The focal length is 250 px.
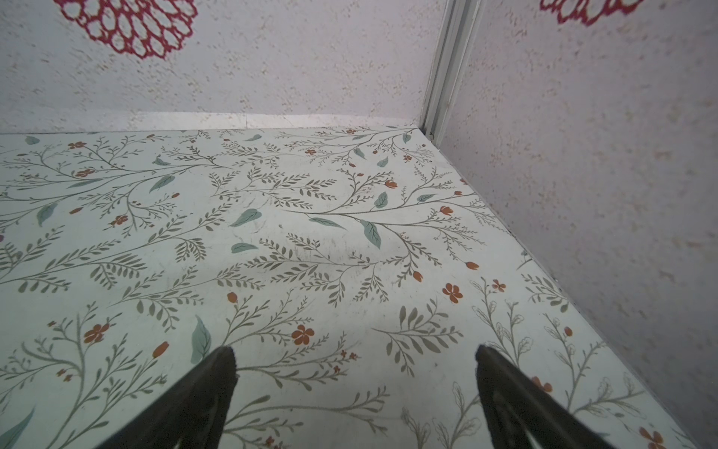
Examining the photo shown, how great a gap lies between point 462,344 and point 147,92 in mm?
518

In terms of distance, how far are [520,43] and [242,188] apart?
1.260 ft

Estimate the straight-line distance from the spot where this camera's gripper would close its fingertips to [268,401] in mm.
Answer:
94

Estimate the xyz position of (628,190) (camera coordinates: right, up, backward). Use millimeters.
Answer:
(245, 23, -225)

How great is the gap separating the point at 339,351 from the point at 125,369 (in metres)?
0.13

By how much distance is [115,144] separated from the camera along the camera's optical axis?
333 millimetres

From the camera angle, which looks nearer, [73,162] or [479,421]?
[479,421]

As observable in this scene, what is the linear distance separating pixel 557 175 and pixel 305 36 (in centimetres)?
38.8

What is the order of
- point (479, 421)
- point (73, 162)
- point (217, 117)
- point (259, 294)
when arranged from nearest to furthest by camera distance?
point (479, 421) → point (259, 294) → point (73, 162) → point (217, 117)

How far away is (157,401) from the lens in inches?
2.60

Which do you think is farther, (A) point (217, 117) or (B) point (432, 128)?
(B) point (432, 128)

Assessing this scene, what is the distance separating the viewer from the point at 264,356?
0.17 meters

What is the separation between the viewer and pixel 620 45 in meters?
0.22

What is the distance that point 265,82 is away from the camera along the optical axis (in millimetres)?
409

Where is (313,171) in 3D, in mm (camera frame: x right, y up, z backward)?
(-57, 57, -328)

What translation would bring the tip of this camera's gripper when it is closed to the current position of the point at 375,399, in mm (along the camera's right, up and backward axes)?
(12, -56, -62)

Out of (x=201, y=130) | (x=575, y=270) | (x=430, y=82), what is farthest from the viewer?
(x=430, y=82)

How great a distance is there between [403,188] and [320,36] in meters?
0.27

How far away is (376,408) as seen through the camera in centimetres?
15.3

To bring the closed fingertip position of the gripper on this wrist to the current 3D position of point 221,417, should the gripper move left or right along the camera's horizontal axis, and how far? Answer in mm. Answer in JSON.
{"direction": "left", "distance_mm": 45}

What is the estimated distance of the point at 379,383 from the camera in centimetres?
16.3

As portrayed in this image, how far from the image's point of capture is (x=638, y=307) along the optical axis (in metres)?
0.22

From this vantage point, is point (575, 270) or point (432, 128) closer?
point (575, 270)

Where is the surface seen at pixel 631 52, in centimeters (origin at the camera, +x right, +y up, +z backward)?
(23.8, 13.4, -21.6)

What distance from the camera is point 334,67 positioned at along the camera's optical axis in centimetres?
41.8

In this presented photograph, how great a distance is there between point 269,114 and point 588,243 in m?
0.48

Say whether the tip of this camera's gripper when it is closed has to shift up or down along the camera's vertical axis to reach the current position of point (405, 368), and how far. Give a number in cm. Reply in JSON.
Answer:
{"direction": "down", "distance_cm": 4.6}
